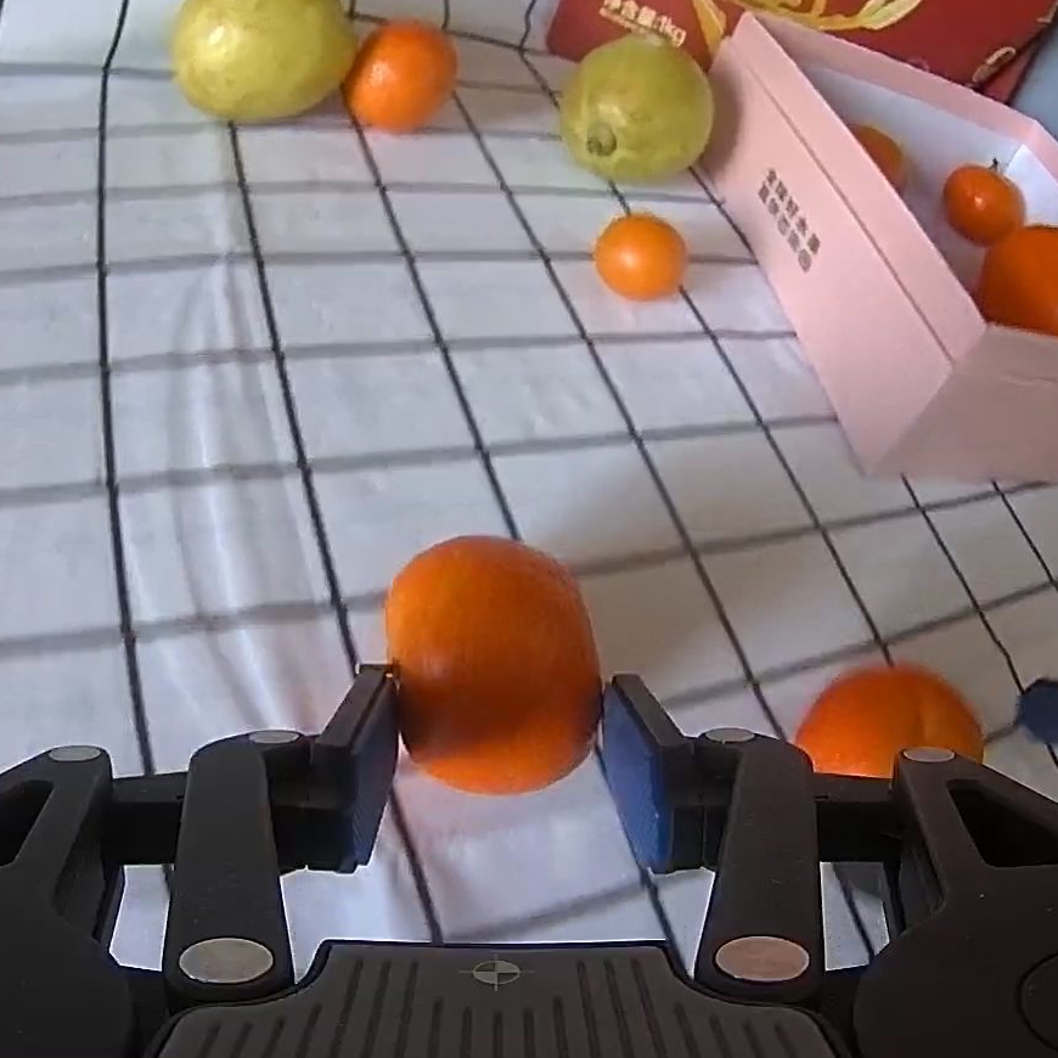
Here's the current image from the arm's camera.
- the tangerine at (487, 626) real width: 3.1 centimetres
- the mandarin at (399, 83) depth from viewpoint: 29.7 centimetres
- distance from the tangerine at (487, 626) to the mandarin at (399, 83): 22.9 centimetres
